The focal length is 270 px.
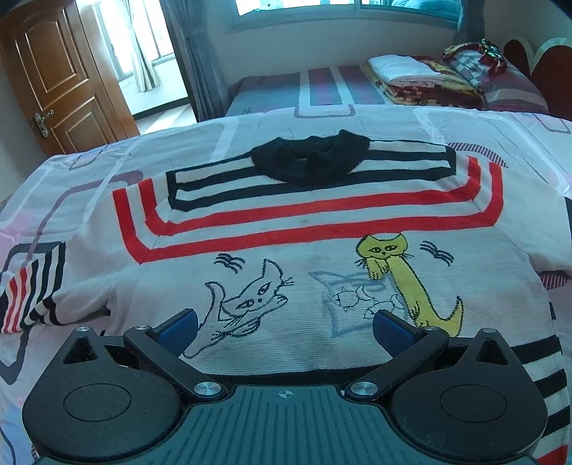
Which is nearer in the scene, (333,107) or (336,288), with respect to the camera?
(336,288)

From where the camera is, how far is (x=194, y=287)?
233mm

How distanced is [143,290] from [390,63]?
59.86 inches

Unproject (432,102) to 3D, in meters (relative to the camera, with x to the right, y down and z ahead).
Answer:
(0.689, -0.712, 0.998)

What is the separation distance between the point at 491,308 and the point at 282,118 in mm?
416

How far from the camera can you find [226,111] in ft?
5.306

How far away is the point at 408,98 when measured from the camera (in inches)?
39.72

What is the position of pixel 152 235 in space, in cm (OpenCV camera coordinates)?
(-15.8, -1.8, 28.2)

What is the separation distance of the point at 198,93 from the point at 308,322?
1.878m

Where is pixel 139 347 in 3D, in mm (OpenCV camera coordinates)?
(-51, 33, 78)

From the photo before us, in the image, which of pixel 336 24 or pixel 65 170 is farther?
pixel 336 24

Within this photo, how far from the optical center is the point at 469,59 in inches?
38.30

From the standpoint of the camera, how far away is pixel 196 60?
1.346 metres

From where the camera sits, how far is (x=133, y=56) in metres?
2.317

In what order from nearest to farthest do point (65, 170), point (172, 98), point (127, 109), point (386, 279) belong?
point (386, 279)
point (65, 170)
point (127, 109)
point (172, 98)

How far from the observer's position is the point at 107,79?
1493 millimetres

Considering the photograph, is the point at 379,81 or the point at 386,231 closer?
the point at 386,231

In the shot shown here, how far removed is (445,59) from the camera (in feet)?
3.792

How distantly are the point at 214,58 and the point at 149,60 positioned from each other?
2.079m

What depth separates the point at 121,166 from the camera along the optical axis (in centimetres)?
42.2

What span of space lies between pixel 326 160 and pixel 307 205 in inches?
3.12

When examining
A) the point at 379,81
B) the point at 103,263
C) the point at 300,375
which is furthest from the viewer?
the point at 379,81

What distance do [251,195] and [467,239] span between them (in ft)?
0.777
